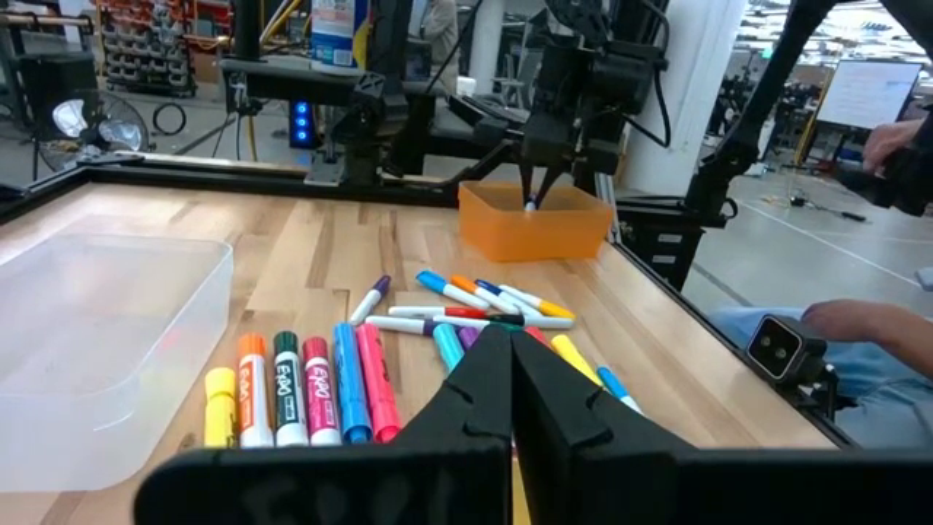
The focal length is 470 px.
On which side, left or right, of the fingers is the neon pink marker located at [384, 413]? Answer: Left
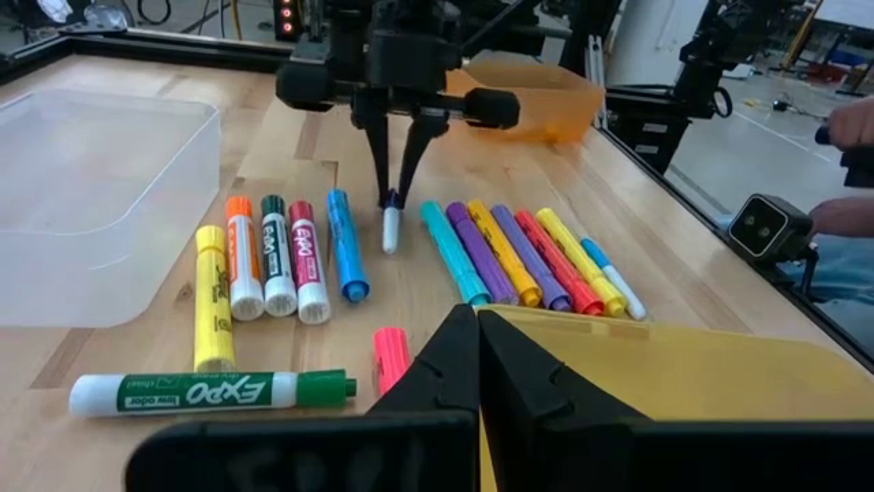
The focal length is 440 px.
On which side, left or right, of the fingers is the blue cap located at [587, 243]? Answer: Right
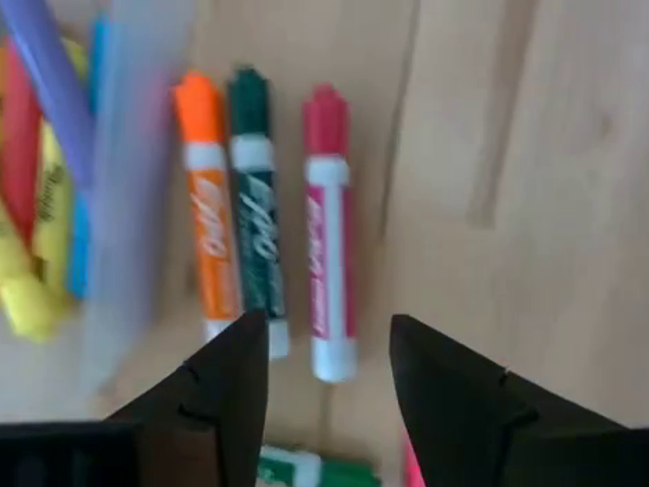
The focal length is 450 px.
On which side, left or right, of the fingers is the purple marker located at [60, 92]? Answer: Left
